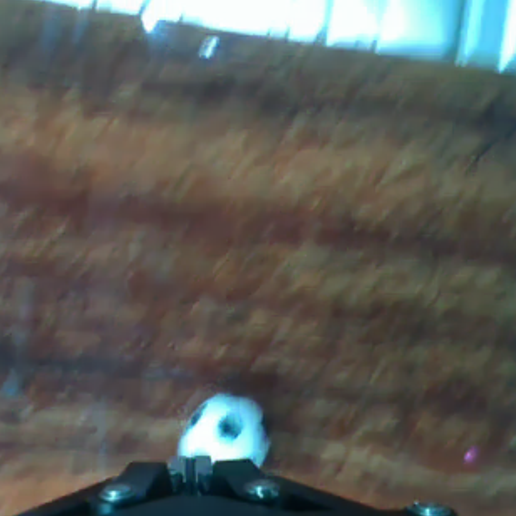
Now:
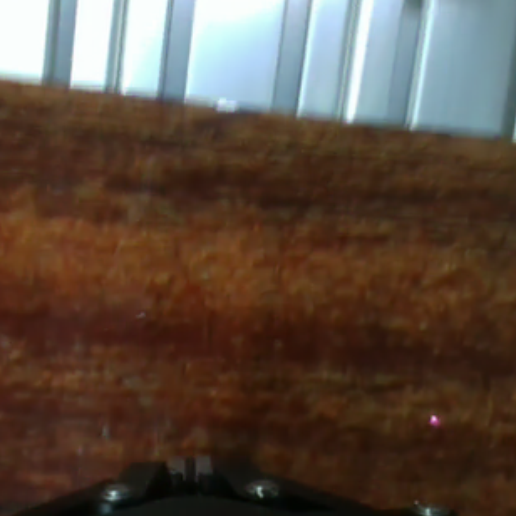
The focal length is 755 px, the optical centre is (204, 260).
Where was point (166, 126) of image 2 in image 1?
[186, 43]
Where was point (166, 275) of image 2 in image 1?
[182, 168]
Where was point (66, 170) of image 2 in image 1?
[105, 80]
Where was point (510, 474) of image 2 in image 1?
[455, 335]
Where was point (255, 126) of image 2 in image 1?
[257, 46]
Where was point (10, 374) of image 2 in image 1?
[56, 246]
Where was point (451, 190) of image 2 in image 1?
[408, 104]
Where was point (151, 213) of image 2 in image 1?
[173, 115]
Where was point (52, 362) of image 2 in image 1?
[90, 236]
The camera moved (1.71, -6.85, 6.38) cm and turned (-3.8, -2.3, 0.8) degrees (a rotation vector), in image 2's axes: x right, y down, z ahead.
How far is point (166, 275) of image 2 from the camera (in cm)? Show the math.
Same point in image 1: (182, 168)
Lens distortion: small
With the camera's turn undone = (182, 168) rotated by (3.8, 2.3, -0.8) degrees = (211, 117)
Disparity in y = 117 - 275 = -158 px
Pixels from centre = 117 - 260 = -143 px
Depth = (focal length * move down - pixels from centre * move ahead) / disparity = (755 * (-6.85) - (-143) * 6.38) / (-158) = (-5171.75 - (-912.34)) / (-158) = -4259.41 / (-158) = 27.0 cm
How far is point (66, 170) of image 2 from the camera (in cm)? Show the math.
Same point in image 1: (105, 80)
Lens distortion: small
With the camera's turn undone = (105, 80) rotated by (3.8, 2.3, -0.8) degrees = (131, 28)
Disparity in y = 28 - 170 = -142 px
Pixels from centre = 28 - 260 = -232 px
Depth = (focal length * move down - pixels from centre * move ahead) / disparity = (755 * (-6.85) - (-232) * 6.38) / (-142) = (-5171.75 - (-1480.16)) / (-142) = -3691.59 / (-142) = 26.0 cm
